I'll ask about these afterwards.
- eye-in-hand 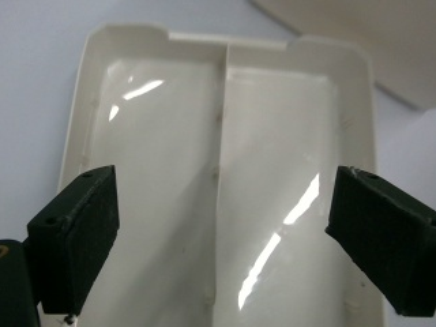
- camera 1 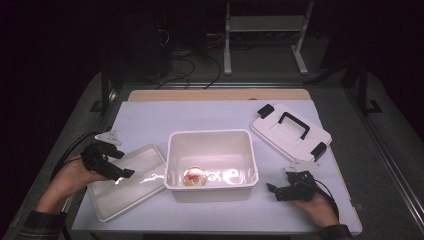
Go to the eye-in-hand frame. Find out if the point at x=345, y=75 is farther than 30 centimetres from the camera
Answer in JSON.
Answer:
{"answer": false}
